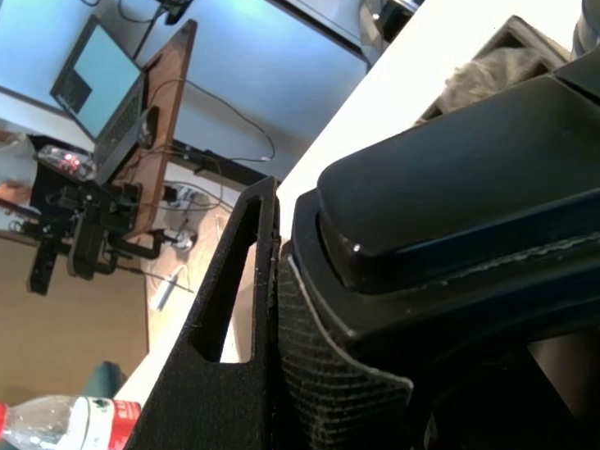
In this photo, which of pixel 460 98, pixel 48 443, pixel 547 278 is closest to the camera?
pixel 547 278

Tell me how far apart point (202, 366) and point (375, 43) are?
5.372ft

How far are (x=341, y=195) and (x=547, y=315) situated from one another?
0.104 feet

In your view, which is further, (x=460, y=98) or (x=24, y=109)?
(x=24, y=109)

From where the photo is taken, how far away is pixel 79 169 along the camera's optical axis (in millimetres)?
1056

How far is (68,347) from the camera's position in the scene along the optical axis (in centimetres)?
256.9

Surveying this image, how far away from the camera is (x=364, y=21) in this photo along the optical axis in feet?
5.383

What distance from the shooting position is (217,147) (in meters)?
1.882

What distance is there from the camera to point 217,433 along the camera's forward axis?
0.237 ft

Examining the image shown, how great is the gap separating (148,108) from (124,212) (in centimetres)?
27.3

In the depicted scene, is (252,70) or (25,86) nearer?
(25,86)

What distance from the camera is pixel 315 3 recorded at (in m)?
1.706

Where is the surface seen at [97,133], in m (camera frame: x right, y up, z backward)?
(-0.592, 0.269, -1.549)

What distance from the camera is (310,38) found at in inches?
69.91

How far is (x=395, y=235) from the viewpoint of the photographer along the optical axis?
0.223 feet

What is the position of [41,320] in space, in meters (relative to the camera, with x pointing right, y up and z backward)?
(-1.269, -0.468, -2.575)

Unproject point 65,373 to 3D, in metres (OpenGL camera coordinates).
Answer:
(-1.104, -0.702, -2.478)

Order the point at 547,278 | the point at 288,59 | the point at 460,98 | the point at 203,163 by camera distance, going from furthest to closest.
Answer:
1. the point at 288,59
2. the point at 203,163
3. the point at 460,98
4. the point at 547,278

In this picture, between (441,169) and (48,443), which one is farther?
(48,443)

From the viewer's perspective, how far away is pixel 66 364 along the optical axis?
2.507m

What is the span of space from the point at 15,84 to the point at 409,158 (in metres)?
1.772

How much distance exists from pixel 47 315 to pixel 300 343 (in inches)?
112.48
